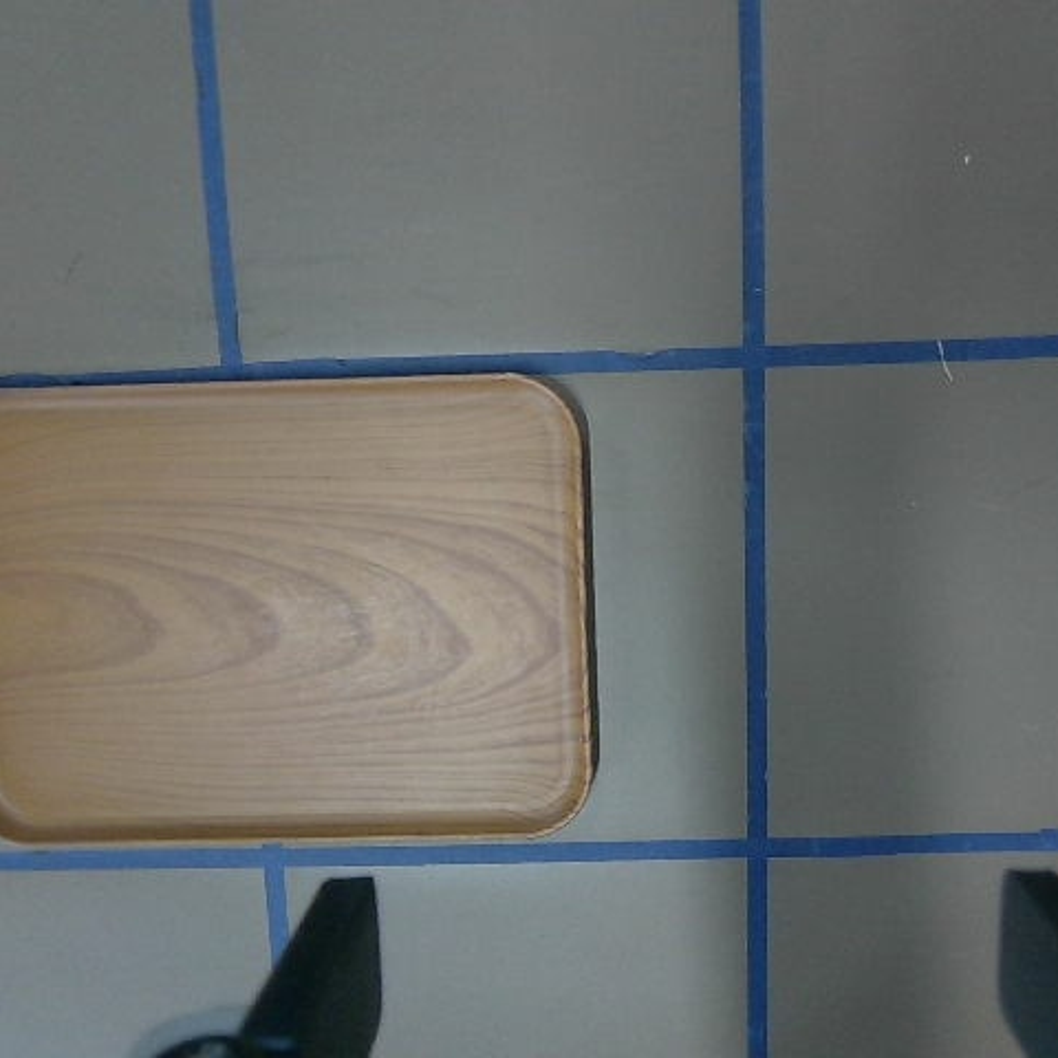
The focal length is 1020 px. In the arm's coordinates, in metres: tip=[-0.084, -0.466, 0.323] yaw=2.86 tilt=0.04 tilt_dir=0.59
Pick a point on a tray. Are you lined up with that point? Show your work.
Tray: at (252, 611)
Going straight down, the gripper lands at: (648, 558)
Gap right in the image ≈ -0.191 m
Gap up in the image ≈ -0.024 m
Image right, in the arm's axes = (cos(yaw), sin(yaw)) = (cos(2.86), sin(2.86)) = (-0.961, 0.278)
Image up, in the arm's axes = (-sin(yaw), cos(yaw)) = (-0.278, -0.961)
Move = gap right × image right + gap up × image up = -0.191 × (-0.961, 0.278) + (-0.024) × (-0.278, -0.961) = (0.190, -0.030) m
New position = tip + move = (-0.084, -0.466) + (0.190, -0.030) = (0.106, -0.496) m
Length of the move = √(0.190² + (-0.030)²) = 0.192 m
Lined up (within 0.02 m)? 0.192 ≥ 0.02, so no
